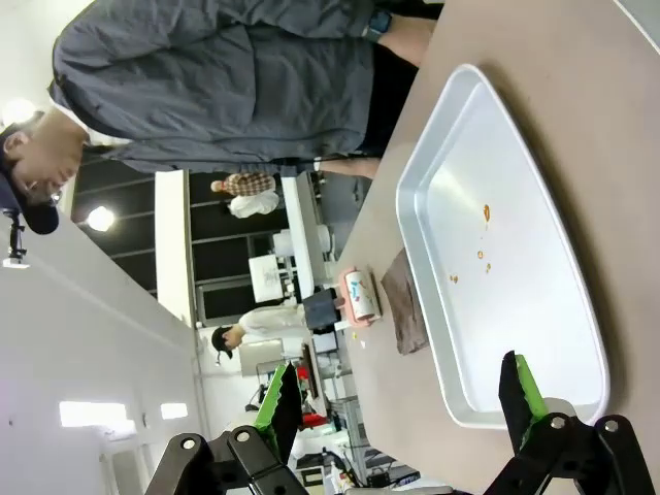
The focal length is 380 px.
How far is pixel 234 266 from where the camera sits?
6.195 m

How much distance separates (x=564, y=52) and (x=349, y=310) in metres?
0.679

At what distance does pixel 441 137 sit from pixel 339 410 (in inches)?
96.06

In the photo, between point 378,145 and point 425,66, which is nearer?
point 425,66

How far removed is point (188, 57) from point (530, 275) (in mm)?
575

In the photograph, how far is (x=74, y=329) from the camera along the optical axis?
91.30 inches

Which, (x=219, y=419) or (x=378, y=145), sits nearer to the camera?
(x=378, y=145)

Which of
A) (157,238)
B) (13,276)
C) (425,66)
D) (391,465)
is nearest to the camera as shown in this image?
(425,66)

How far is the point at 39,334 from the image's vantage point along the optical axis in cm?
184.3

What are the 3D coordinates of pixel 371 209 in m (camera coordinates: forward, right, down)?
(0.770, 0.097, -0.102)

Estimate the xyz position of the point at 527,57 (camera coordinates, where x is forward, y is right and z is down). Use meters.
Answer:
(0.255, 0.172, -0.171)

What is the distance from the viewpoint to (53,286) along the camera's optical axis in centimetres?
211.8

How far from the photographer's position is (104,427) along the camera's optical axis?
92.97 inches

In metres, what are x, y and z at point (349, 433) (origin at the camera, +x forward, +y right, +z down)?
(2.254, 0.156, 1.128)

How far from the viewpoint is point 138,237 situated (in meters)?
5.494

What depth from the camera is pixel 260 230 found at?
6.341 m

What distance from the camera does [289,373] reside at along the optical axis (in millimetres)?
119

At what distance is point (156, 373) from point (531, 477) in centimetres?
440.0

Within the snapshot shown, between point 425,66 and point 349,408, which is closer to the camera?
point 425,66

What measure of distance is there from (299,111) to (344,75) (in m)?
0.102

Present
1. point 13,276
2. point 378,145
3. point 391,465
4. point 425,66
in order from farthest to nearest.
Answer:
point 391,465, point 13,276, point 378,145, point 425,66

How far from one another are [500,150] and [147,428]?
3.840 meters

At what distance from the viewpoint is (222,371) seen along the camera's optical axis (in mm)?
5373
